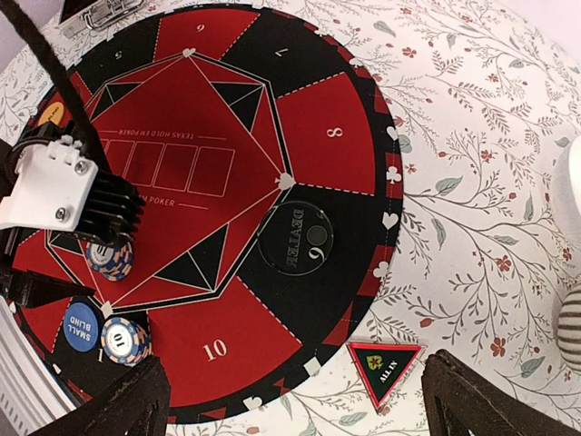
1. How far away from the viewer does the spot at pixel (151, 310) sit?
9.5 in from the camera.
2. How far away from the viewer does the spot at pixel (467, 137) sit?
10.5 in from the camera.
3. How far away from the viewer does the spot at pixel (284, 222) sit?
9.7 in from the camera.
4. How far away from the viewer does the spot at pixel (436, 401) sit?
3.3 in from the camera.
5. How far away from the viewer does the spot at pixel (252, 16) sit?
12.6 in from the camera.
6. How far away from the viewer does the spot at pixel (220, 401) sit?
8.6 in from the camera.
